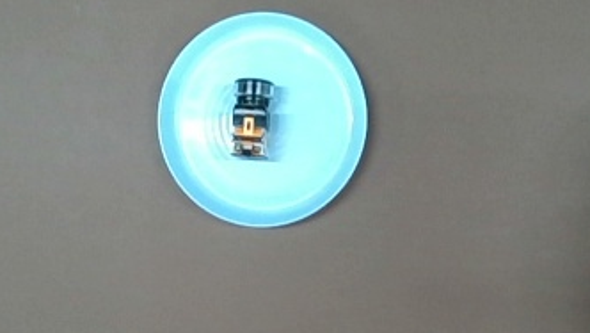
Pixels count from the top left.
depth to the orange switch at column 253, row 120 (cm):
58.9
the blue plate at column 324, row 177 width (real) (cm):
18.5
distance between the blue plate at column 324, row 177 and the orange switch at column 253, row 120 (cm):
8.0
